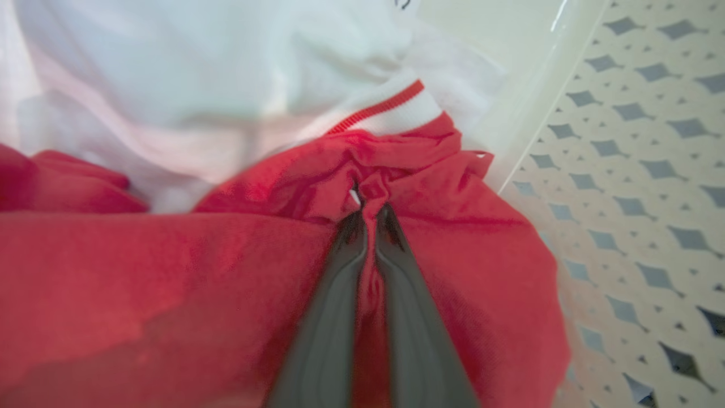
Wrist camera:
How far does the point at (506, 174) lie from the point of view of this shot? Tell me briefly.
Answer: Depth: 13.6 cm.
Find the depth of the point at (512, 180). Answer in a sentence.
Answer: The camera is 13.3 cm from the point at (512, 180).
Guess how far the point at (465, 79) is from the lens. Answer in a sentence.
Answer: That's 11.8 cm.
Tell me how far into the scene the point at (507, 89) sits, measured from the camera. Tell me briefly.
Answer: Close to 12.4 cm.
